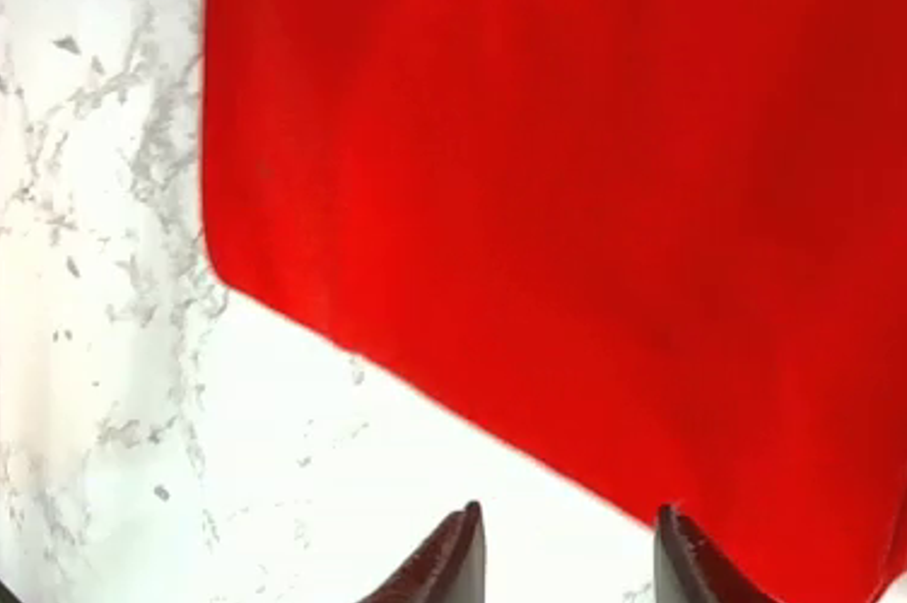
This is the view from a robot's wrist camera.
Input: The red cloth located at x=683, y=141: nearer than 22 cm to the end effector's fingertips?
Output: yes
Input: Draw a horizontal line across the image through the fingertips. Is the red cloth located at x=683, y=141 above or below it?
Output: above
